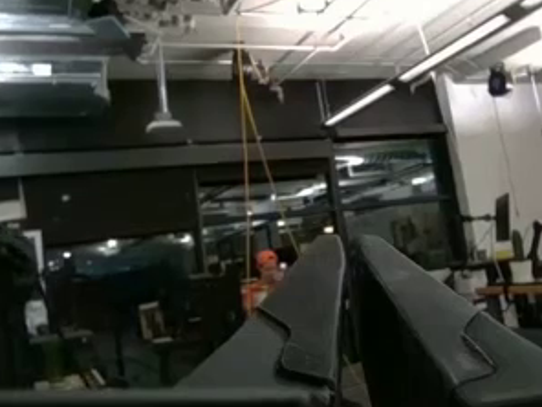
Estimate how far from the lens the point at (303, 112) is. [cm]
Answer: 521.0
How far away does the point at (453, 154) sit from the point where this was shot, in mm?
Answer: 5178
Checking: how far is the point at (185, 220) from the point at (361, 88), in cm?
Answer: 196.1
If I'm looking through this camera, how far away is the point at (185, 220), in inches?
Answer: 190.9
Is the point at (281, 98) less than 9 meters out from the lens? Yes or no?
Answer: Yes
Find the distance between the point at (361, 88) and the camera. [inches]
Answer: 209.0
